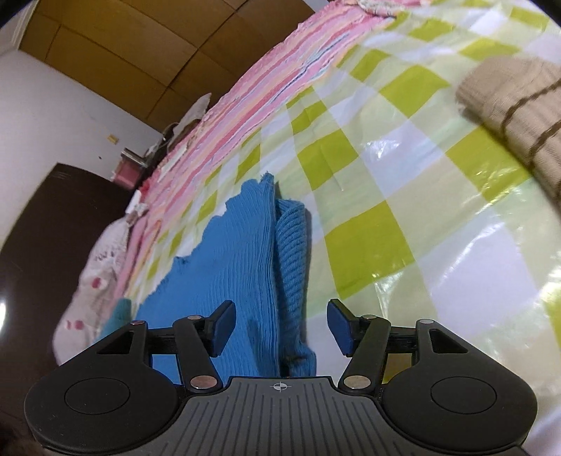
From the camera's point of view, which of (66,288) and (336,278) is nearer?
(336,278)

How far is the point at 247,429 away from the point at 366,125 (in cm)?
24.0

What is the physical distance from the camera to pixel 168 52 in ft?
4.917

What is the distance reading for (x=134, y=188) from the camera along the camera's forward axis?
1.391 metres

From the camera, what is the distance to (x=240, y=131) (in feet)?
1.664

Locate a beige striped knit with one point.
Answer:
[519,116]

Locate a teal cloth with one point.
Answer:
(117, 314)

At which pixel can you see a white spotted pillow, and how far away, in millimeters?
(95, 277), 724 millimeters

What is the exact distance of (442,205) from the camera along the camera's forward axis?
0.135 meters

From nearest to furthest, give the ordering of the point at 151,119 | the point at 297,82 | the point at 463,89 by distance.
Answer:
the point at 463,89
the point at 297,82
the point at 151,119

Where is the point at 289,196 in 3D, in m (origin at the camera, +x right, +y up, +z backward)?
(0.008, 0.046, -0.255)

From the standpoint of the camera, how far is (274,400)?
0.051 m

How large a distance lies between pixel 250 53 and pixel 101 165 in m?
1.383

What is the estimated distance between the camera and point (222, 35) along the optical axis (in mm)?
1475

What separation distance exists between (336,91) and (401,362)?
1.038 ft

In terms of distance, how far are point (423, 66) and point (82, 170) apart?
1682mm

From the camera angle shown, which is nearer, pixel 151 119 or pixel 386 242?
pixel 386 242

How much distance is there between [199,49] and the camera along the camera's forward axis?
5.030ft

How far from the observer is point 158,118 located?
195.4 cm

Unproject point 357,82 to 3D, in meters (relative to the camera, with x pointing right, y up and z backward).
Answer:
(0.092, 0.192, -0.263)
